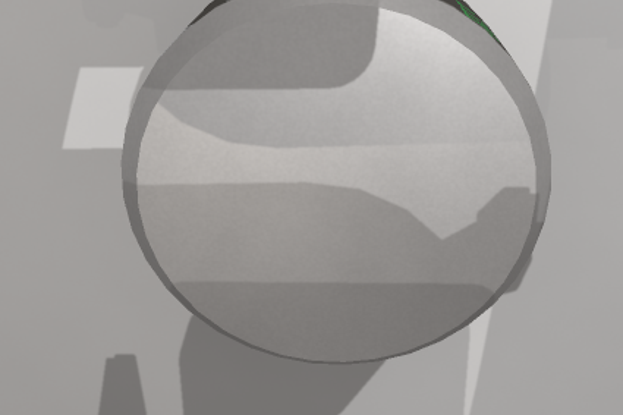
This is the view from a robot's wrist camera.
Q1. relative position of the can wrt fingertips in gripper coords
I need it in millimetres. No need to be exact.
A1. Shift 1mm to the right, 4mm up and 53mm forward.

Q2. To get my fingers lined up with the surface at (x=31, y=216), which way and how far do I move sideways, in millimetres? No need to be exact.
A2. Probably 76mm to the left.

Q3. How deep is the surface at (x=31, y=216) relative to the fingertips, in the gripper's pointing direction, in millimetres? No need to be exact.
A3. Still 85mm.

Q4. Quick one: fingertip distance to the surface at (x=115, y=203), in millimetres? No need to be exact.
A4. Estimated at 104mm.

